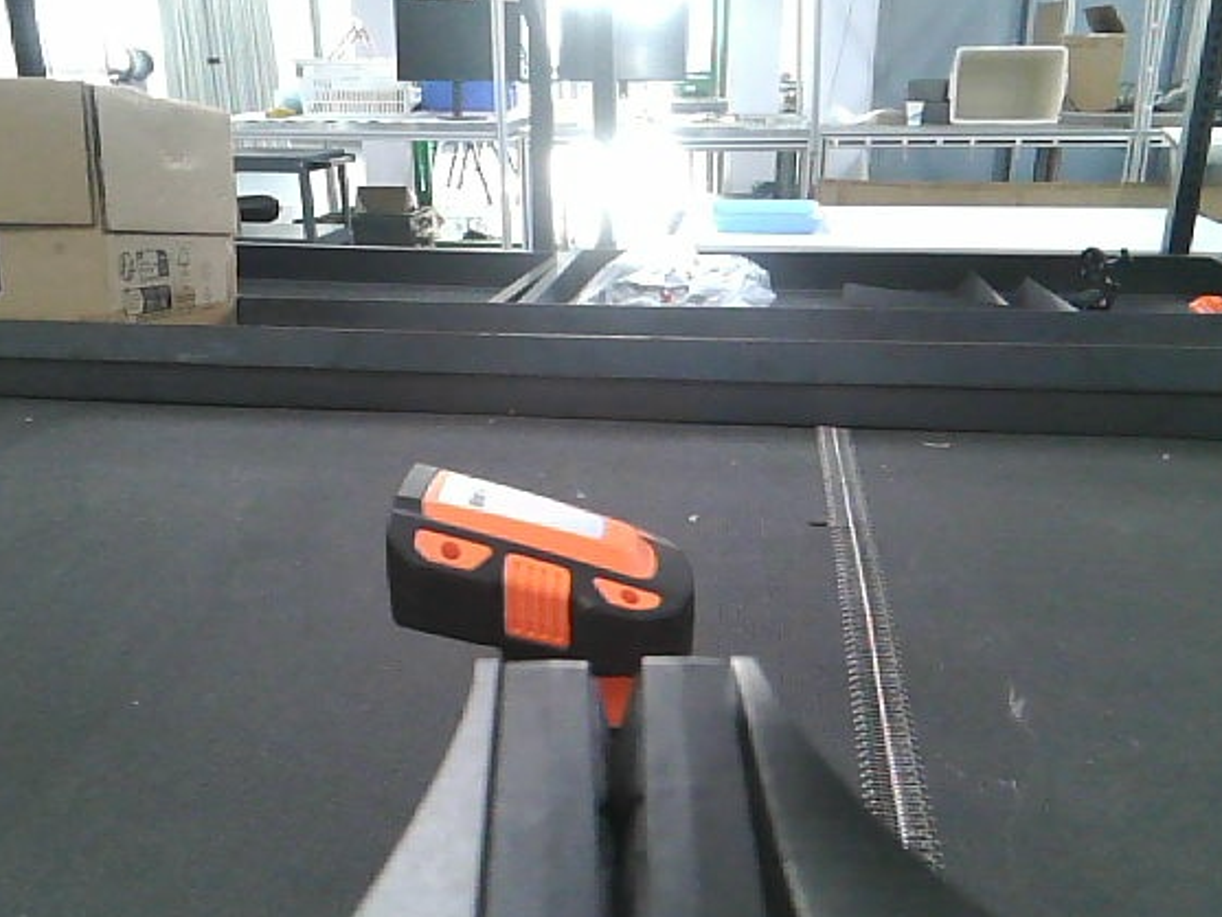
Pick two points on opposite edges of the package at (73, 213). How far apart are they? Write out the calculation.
True size: about 21.3 cm
Edge pixels: (73, 84), (73, 319)
Size in the image = 319 - 84 = 235 px
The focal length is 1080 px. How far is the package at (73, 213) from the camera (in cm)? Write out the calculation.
Depth = focal length * true size / size in the image = 1080 * 21.3 / 235 = 97.9 cm
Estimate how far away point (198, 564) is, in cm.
70.7
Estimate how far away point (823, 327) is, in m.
1.16
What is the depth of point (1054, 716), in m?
0.54
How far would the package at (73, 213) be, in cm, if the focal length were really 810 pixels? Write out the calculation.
Depth = focal length * true size / size in the image = 810 * 21.3 / 235 = 73.4 cm
